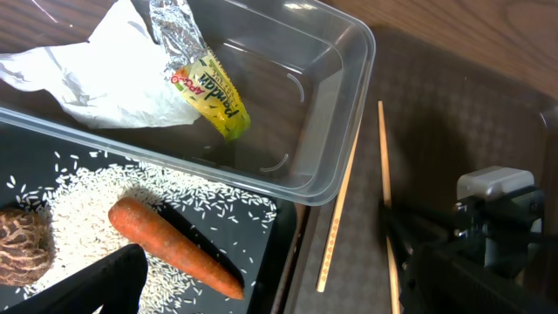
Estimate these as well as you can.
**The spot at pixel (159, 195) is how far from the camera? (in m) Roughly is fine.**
0.25

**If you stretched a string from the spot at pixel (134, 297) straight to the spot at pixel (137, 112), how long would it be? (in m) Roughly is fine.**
0.18

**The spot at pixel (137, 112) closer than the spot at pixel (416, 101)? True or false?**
true

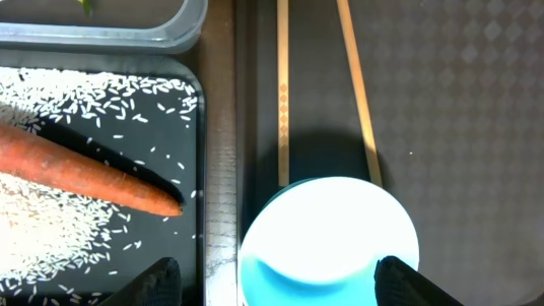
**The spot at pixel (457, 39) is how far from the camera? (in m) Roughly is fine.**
0.24

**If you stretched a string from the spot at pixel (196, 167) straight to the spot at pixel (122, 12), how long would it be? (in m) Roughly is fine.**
0.11

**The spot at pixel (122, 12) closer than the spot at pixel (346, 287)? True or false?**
true

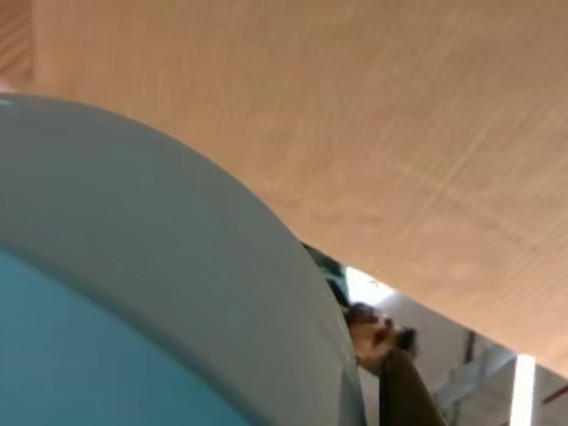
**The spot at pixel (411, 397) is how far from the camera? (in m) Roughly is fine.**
0.08

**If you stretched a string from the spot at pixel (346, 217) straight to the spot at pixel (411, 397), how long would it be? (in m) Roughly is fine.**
0.36

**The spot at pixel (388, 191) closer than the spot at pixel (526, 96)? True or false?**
false

